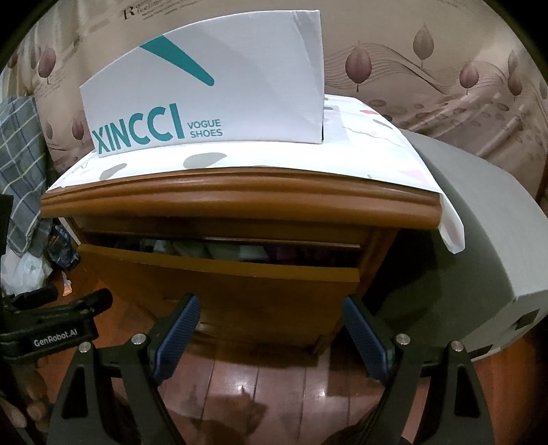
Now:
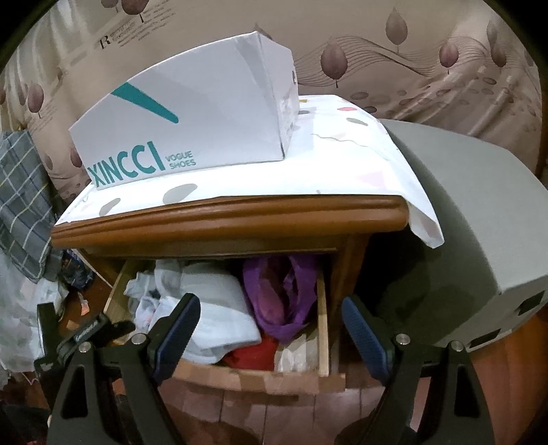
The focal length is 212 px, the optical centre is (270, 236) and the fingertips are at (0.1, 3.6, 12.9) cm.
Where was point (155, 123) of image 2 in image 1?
[185, 83]
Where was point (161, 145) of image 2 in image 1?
[186, 109]
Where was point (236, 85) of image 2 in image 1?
[286, 57]
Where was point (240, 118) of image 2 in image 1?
[283, 93]
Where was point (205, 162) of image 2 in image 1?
[234, 134]
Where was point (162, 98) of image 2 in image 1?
[199, 56]
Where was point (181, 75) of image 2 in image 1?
[227, 36]
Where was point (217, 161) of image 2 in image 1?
[247, 135]
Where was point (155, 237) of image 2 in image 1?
[167, 208]
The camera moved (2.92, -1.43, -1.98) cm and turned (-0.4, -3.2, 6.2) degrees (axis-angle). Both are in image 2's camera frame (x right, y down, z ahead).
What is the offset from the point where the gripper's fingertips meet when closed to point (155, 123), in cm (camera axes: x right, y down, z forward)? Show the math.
In image 1: (185, 83)
Lens distortion: too large to triangulate
Depth ~ 15.0 cm
Right of the camera ~ -10.4 cm
Down from the camera ~ -10.2 cm
From the fingertips = (right, down, depth) - fingertips = (-10.4, -10.2, 15.0) - (0.1, 3.6, 12.9) = (-10.5, -13.8, 2.1) cm
Would the fingertips close on that exact spot? no
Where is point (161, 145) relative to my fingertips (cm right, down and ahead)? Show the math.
In image 1: (186, 109)
Lens distortion: too large to triangulate
Depth ~ 16.8 cm
Right of the camera ~ -10.3 cm
Down from the camera ~ -8.6 cm
From the fingertips = (right, down, depth) - fingertips = (-10.3, -8.6, 16.8) - (0.1, 3.6, 12.9) = (-10.4, -12.2, 3.9) cm
Would the fingertips close on that exact spot? no
